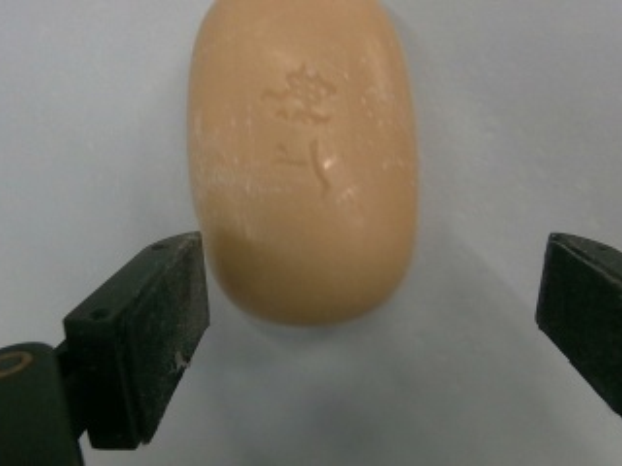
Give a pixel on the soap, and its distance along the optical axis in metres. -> [304, 166], 0.096 m
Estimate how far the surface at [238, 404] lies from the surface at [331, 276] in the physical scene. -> 0.054 m
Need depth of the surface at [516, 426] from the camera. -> 0.119 m
